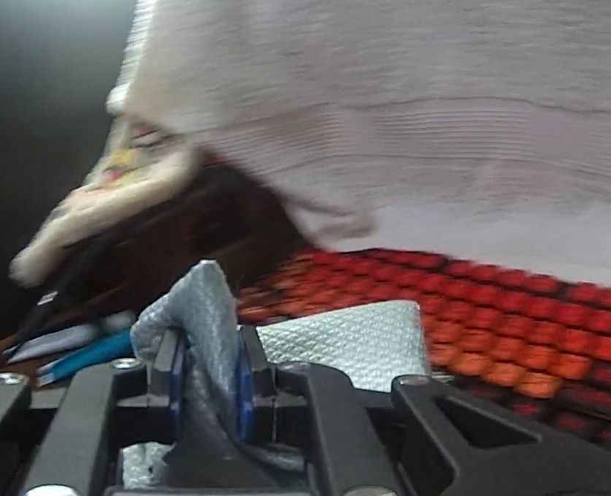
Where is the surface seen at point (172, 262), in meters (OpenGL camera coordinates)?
(-0.087, -0.010, -0.347)

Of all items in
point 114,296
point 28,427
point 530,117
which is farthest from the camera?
point 114,296

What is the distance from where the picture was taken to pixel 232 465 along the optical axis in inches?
4.66

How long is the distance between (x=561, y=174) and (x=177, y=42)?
234 mm

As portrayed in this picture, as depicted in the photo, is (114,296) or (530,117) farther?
(114,296)

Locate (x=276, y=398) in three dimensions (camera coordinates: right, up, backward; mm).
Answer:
(-5, -28, -99)

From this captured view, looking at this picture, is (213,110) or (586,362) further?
(213,110)

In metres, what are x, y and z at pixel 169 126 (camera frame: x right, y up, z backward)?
(-0.085, 0.076, -0.326)

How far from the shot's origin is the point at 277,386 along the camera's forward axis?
0.10 m

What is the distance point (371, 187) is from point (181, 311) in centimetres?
22.5

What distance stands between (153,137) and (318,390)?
0.951ft

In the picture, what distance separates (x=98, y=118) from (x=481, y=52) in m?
0.30

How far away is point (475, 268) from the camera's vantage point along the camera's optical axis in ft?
0.94

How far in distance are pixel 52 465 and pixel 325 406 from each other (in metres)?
0.04

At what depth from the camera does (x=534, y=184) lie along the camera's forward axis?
0.935 feet

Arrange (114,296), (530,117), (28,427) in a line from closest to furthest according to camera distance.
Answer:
(28,427)
(530,117)
(114,296)

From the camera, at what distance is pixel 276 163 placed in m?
0.33

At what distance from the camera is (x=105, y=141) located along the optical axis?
0.41 meters

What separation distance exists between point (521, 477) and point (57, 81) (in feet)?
1.36

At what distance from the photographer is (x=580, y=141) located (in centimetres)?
25.7

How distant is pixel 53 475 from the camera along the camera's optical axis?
0.06 m

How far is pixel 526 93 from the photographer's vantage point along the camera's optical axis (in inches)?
10.27
